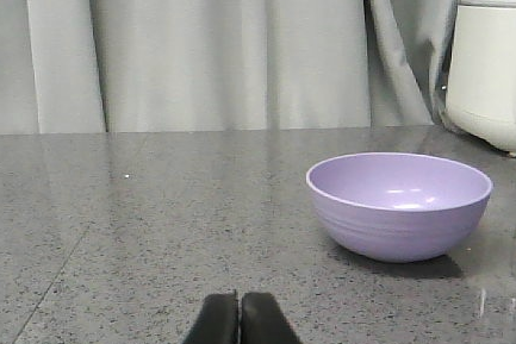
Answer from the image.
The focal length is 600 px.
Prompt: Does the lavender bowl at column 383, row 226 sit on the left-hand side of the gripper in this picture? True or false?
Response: false

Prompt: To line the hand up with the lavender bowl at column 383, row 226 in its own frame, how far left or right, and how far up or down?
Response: right by 3.8 inches / down by 3.7 inches

